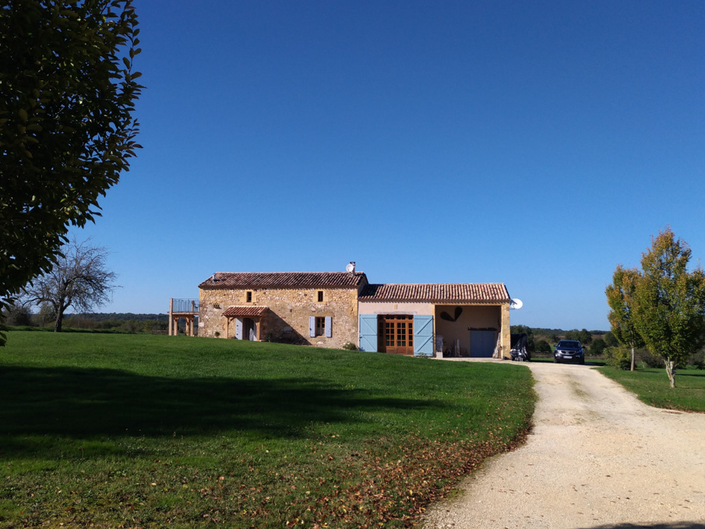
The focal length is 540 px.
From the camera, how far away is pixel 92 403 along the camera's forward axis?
893 centimetres

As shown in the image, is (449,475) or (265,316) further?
(265,316)

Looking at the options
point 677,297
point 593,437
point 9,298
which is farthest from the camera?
point 677,297

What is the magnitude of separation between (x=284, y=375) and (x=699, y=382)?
51.6ft

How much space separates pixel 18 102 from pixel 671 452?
973 cm

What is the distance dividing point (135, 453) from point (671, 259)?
55.5 feet

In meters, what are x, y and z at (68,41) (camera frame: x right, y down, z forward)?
(-1.67, -1.31, 3.11)

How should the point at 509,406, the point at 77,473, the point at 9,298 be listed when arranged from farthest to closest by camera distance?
the point at 509,406 > the point at 77,473 > the point at 9,298

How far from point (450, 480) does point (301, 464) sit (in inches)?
73.4

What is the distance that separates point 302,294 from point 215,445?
963 inches

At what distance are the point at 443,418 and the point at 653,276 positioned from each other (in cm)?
1095

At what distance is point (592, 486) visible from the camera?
6574 mm

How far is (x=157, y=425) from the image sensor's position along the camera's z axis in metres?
7.91

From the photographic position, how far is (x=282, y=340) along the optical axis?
31495 millimetres

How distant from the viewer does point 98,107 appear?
3.46 m

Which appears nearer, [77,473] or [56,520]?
[56,520]

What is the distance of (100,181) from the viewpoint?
11.0 ft

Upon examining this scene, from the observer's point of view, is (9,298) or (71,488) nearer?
(9,298)

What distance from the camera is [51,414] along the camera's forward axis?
796 cm

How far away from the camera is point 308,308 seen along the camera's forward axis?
31.5m

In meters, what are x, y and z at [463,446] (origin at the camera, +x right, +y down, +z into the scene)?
(1.73, 2.84, 8.42)

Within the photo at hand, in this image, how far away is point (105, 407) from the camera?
28.8 ft

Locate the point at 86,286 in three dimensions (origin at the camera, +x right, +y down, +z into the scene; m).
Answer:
(-17.77, 1.47, 35.41)
